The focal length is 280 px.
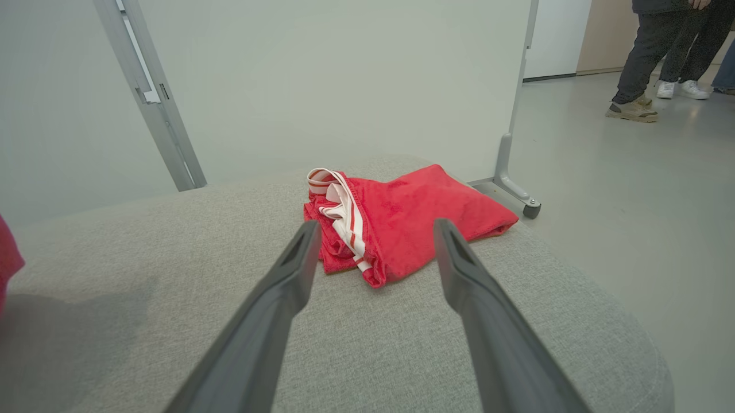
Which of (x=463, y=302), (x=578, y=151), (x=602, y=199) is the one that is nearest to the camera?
(x=463, y=302)

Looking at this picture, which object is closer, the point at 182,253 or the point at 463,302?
the point at 463,302

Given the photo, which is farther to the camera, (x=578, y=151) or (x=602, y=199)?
(x=578, y=151)

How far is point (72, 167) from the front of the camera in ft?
2.10

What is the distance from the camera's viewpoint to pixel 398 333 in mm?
216

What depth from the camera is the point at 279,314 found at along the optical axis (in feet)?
0.23

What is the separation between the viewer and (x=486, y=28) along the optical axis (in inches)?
30.85

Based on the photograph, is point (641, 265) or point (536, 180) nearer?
point (641, 265)

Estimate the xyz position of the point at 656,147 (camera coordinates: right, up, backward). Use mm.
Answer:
(1602, 330, -1480)

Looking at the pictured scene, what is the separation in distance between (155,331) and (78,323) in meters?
0.08

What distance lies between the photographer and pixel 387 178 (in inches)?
17.58

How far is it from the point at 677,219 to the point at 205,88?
62.26 inches

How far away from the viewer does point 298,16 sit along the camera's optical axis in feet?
2.11

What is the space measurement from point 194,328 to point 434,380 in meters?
0.19

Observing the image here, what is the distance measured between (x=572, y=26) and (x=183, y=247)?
4.19 meters

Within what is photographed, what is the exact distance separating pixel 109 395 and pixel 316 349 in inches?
5.66

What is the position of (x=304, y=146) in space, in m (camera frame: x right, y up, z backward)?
(-0.173, 0.170, -0.801)

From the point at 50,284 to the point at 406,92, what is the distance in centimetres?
80.6

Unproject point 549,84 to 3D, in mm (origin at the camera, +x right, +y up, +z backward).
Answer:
(1987, 1327, -2981)

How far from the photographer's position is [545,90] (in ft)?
8.99

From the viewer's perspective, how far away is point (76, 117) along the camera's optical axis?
0.60 metres

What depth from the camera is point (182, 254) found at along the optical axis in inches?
11.74

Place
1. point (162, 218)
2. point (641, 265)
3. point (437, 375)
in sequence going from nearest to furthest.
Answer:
point (437, 375), point (162, 218), point (641, 265)
